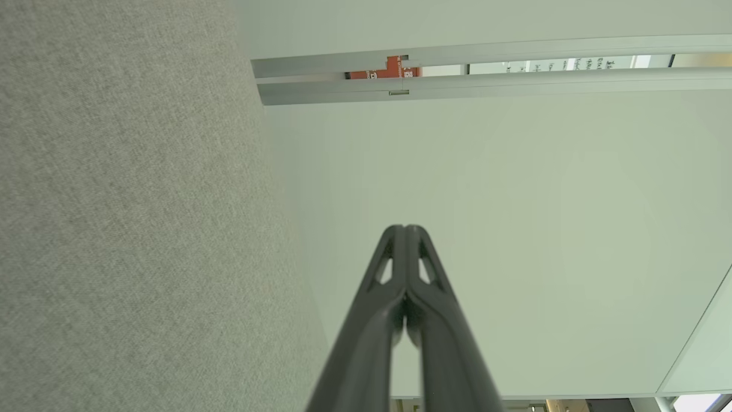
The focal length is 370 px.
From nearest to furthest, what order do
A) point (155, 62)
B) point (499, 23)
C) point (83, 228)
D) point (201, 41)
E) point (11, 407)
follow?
point (11, 407) < point (83, 228) < point (155, 62) < point (201, 41) < point (499, 23)

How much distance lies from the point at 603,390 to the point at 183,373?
1.175 metres

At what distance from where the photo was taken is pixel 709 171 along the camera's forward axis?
59.7 centimetres

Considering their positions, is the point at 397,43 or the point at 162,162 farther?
the point at 397,43

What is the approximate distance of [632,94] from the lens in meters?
0.556

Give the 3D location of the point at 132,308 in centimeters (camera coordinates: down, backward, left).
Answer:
(5.1, -18.9, 11.7)

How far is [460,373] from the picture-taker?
0.196 ft

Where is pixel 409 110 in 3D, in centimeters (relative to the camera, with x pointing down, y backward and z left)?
(-17.1, -64.2, -7.8)

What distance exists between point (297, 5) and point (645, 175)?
0.670 m

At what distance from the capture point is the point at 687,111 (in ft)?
1.811

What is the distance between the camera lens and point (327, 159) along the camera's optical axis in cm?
71.9

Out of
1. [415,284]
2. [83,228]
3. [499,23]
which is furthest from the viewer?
[499,23]

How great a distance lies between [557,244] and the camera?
0.738 meters

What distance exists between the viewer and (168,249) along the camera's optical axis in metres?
0.216

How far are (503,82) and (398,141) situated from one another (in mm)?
206

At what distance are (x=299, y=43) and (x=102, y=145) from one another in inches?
19.47

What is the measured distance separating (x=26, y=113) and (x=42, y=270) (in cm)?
6.1

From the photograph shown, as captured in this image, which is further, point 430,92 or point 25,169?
point 430,92

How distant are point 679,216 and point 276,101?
2.628 feet

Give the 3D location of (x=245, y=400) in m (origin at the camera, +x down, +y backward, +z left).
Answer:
(0.155, -0.292, 0.096)

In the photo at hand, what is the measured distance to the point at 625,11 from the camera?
0.504 m

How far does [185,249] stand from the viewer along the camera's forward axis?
0.757 feet

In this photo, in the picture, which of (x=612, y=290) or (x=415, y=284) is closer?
(x=415, y=284)
